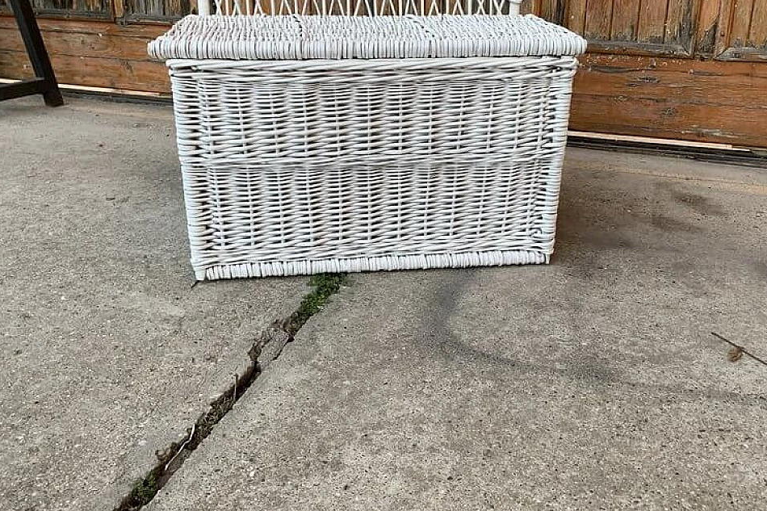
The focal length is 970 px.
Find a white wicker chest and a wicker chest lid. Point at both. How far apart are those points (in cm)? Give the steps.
White wicker chest: at (366, 114), depth ≈ 158.6 cm
Wicker chest lid: at (362, 36), depth ≈ 158.3 cm
Gap in the image plane ≈ 12.7 cm
Depth gap = 158.6 − 158.3 = 0.3 cm
Distance = √(gap in the image plane² + depth gap²) = √(12.7² + 0.3²) = 12.7 cm
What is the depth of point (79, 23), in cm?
277.7
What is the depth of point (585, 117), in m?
2.35
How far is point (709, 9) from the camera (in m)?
2.17
